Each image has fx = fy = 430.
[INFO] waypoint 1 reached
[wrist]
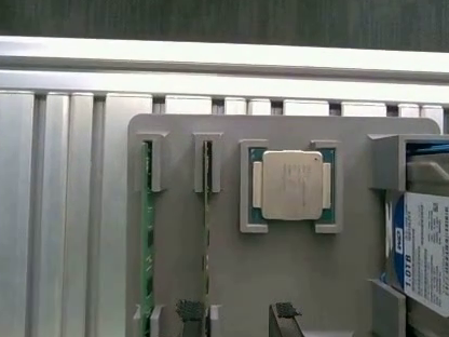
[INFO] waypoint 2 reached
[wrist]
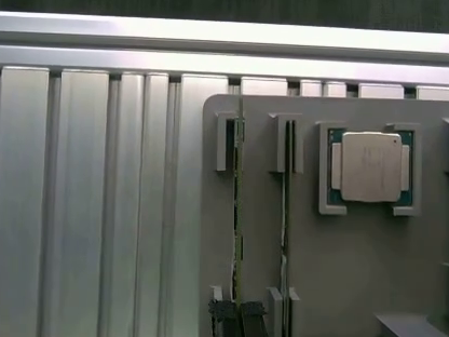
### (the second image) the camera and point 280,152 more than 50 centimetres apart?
No

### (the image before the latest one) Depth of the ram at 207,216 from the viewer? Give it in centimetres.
Roughly 26.8 centimetres.

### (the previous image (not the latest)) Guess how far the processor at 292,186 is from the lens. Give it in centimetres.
The camera is 26.6 centimetres from the processor at 292,186.

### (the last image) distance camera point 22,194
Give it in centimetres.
Its depth is about 27.5 centimetres.

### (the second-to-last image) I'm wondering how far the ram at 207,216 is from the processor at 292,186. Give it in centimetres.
My estimate is 5.6 centimetres.

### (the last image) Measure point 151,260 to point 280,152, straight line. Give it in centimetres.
approx 11.0 centimetres

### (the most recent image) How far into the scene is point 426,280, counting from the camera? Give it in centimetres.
It's roughly 28.2 centimetres from the lens.

